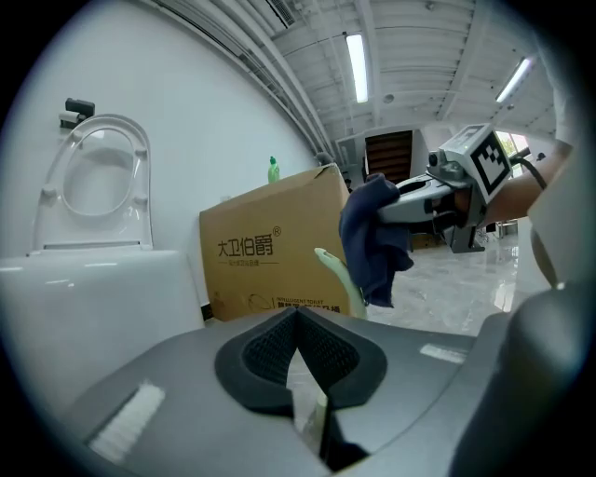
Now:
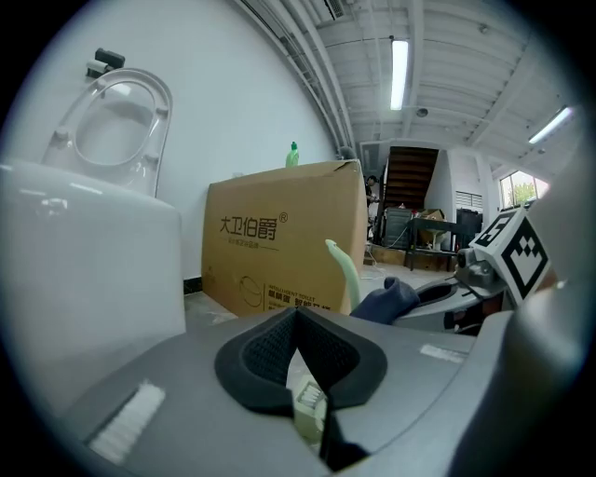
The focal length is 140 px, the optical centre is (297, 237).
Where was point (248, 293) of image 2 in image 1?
[258, 309]
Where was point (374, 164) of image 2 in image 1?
[353, 158]
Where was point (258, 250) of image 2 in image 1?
[259, 266]
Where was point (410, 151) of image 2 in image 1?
[385, 138]
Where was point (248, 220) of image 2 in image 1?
[244, 240]
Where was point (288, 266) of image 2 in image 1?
[291, 276]
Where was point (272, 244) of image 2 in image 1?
[271, 258]
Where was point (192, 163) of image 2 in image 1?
[179, 195]
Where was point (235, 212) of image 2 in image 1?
[230, 235]
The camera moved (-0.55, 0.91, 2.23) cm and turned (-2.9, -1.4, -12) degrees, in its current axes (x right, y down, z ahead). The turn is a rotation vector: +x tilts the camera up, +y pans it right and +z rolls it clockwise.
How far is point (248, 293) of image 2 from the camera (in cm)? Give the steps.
Match in image 1: (258, 309)
Lens distortion: too large to triangulate
Depth ≈ 54.0 cm
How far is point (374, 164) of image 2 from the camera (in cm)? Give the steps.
Match in image 1: (353, 158)
Lens distortion: too large to triangulate
Depth ≈ 349.2 cm
